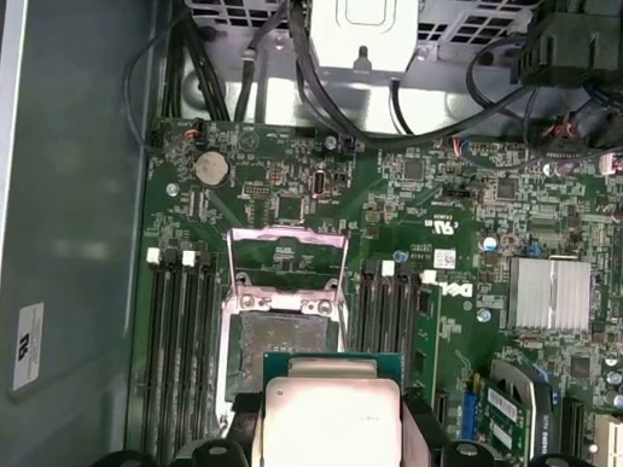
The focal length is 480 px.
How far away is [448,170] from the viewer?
29.4 cm

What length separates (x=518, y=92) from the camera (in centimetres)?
27.5

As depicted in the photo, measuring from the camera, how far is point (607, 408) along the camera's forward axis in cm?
29.5

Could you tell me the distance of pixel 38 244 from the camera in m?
0.18

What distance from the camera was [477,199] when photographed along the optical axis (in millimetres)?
295

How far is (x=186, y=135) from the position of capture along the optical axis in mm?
270

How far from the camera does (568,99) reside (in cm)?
28.4

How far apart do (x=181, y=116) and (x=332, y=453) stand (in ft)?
0.76

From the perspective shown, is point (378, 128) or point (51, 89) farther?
point (378, 128)

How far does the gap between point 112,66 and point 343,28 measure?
0.11m

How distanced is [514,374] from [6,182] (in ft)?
0.77

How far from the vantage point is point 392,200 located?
0.964 ft

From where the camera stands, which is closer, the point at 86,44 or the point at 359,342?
the point at 86,44

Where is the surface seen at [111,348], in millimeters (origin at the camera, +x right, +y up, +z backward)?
(-109, -63, -262)

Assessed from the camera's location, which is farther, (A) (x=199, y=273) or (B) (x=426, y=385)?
(A) (x=199, y=273)

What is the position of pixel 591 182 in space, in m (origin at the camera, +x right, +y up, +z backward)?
(0.173, 0.032, -0.297)

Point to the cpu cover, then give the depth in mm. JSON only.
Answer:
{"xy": [289, 270], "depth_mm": 292}

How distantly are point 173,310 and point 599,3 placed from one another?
275mm
